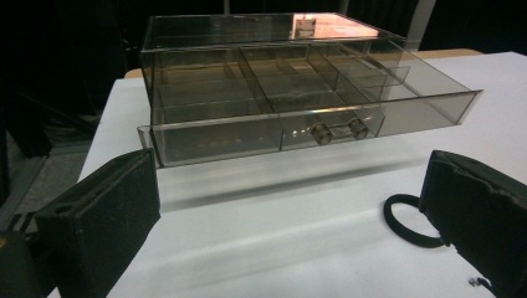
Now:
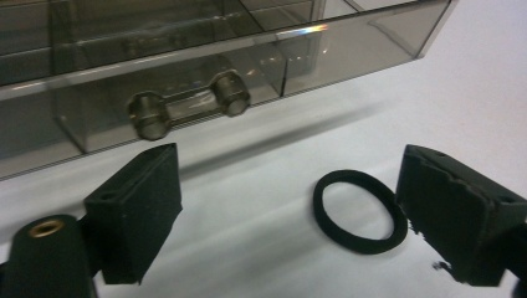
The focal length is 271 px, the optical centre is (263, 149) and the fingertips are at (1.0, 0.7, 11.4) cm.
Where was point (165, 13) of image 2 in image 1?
[299, 87]
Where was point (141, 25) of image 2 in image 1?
[289, 91]
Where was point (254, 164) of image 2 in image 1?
[340, 185]
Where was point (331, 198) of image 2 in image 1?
[398, 211]
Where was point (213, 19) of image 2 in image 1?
[328, 91]
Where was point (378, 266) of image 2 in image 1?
[431, 256]
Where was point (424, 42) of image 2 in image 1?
[461, 116]
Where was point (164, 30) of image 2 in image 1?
[302, 95]
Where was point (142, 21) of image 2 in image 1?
[290, 89]
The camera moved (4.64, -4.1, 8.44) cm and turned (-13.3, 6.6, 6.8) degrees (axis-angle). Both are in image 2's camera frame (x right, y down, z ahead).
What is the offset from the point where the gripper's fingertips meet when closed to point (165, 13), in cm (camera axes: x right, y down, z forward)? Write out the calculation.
Match in image 1: (299, 87)
Lens distortion: small
Without the rotation = (299, 87) rotated by (13.3, -6.6, -6.8) degrees = (257, 14)
Shift in x = 257 - 165 = 92 px
Pixels from centre = 257 - 263 = -6 px
Depth = (focal length × move right - pixels from centre × move ahead) / shift = (271 × 4.64 - (-6) × 8.44) / 92 = (1257.44 - (-50.64)) / 92 = 1308.08 / 92 = 14.2 cm
Right of the camera = (x - centre x) × depth / focal length = (165 - 263) × 14.2 / 271 = -5.1 cm
Down from the camera = (y - centre y) × depth / focal length = (13 - 149) × 14.2 / 271 = -7.1 cm
Offset = (right, down, depth) - fingertips = (-5.1, -7.1, 14.2) - (1.0, 0.7, 11.4) = (-6.1, -7.8, 2.8) cm
Between the fingers? no
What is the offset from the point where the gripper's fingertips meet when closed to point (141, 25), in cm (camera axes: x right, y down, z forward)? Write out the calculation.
Match in image 1: (289, 91)
Lens distortion: small
Without the rotation = (289, 91) rotated by (13.3, -6.6, -6.8) degrees = (247, 20)
Shift in x = 247 - 141 = 106 px
Pixels from centre = 247 - 263 = -16 px
Depth = (focal length × move right - pixels from centre × move ahead) / shift = (271 × 4.64 - (-16) × 8.44) / 106 = (1257.44 - (-135.04)) / 106 = 1392.48 / 106 = 13.1 cm
Right of the camera = (x - centre x) × depth / focal length = (141 - 263) × 13.1 / 271 = -5.9 cm
Down from the camera = (y - centre y) × depth / focal length = (25 - 149) × 13.1 / 271 = -6.0 cm
Offset = (right, down, depth) - fingertips = (-5.9, -6.0, 13.1) - (1.0, 0.7, 11.4) = (-6.9, -6.7, 1.7) cm
Between the fingers? no
